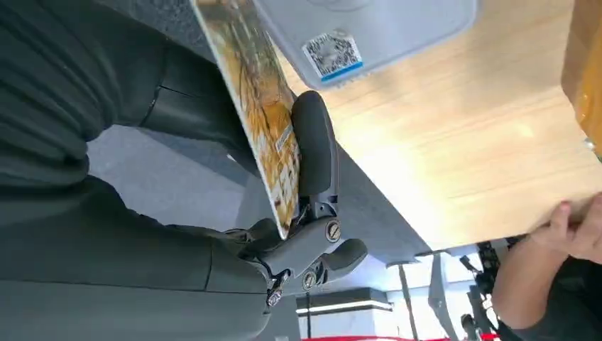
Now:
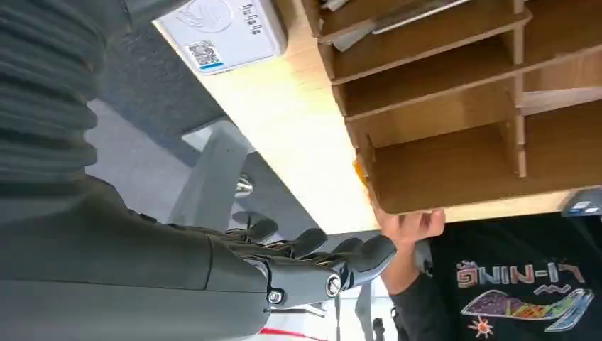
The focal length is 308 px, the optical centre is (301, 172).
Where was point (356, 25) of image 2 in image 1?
out of view
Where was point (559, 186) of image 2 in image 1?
out of view
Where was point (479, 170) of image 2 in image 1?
out of view
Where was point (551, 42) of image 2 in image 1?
out of view
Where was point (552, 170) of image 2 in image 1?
out of view
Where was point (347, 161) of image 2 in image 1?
[501, 166]
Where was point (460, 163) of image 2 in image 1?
out of view
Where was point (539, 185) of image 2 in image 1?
out of view
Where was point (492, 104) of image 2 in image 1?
out of view
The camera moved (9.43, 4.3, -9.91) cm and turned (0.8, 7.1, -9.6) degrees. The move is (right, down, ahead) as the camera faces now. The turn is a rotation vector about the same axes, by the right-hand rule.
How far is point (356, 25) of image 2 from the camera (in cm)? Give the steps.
Same point in image 1: out of view, so can't triangulate
Depth: about 15.4 cm
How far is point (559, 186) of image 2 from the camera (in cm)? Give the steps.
Same point in image 1: out of view, so can't triangulate
Depth: about 17.2 cm
